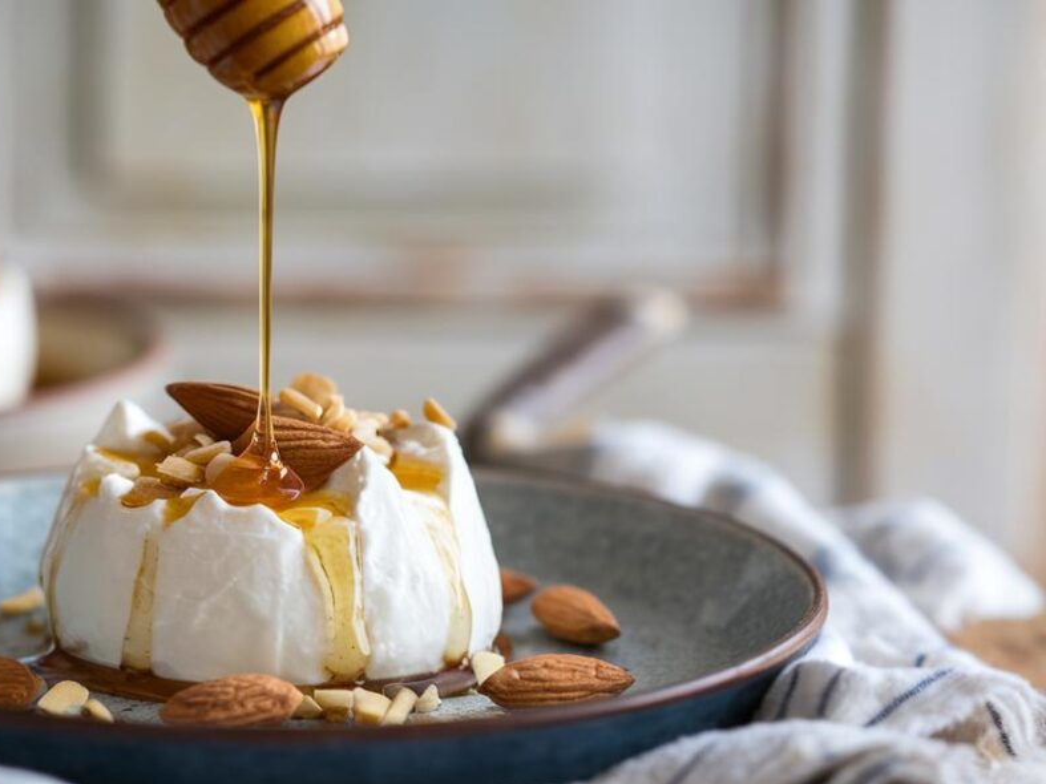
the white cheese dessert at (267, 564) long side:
7.4 centimeters
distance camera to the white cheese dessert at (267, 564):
46.5 centimeters
